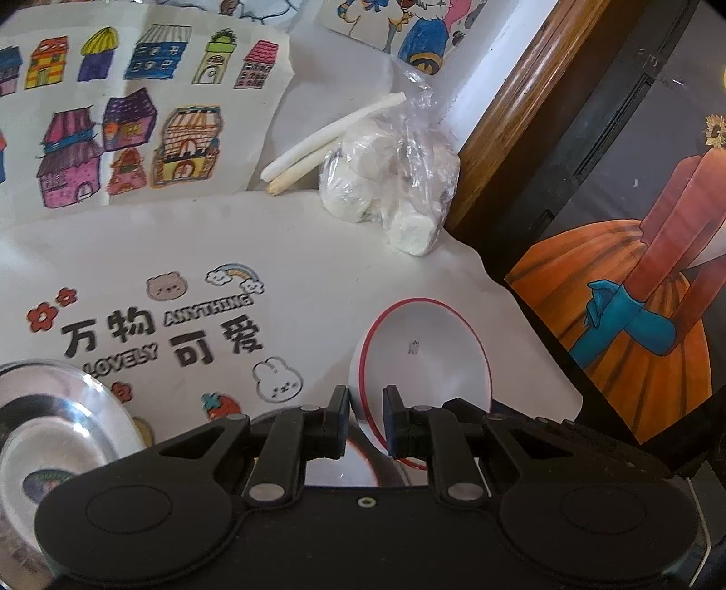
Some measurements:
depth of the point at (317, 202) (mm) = 464
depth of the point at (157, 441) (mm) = 186
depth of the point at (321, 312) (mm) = 337
